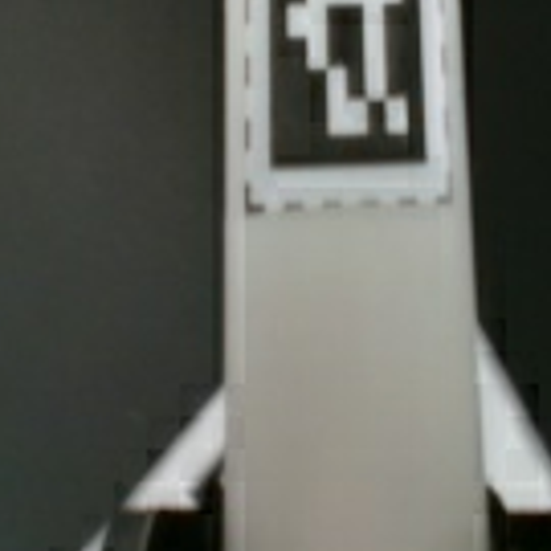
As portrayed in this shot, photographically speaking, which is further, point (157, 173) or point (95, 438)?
point (95, 438)

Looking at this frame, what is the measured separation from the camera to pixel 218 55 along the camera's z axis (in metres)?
0.175

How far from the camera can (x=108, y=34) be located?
0.577 feet

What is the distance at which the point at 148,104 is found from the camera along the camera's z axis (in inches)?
7.15

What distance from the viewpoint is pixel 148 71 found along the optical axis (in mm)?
178

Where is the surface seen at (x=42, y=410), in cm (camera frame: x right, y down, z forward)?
(-7.8, 2.5, 22.4)

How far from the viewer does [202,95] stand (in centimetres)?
17.9

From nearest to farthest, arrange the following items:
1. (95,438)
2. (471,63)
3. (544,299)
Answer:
1. (471,63)
2. (544,299)
3. (95,438)

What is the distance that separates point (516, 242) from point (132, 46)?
11.4cm

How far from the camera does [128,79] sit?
18.0 centimetres

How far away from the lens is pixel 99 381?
217mm

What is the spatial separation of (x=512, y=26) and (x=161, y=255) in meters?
0.108

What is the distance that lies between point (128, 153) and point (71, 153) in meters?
0.016

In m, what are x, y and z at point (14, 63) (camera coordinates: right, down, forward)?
(-0.071, -0.033, 0.181)

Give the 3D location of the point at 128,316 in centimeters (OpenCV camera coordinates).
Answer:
(-4.6, 0.7, 20.7)

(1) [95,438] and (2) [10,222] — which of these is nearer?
(2) [10,222]

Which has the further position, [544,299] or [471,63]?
[544,299]

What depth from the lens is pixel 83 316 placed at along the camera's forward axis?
0.209 metres

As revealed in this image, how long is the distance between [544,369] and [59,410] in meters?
0.159

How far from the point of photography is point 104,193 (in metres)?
0.193

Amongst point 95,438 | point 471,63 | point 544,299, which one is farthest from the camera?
point 95,438

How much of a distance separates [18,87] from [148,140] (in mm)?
36

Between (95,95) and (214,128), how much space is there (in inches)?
1.30
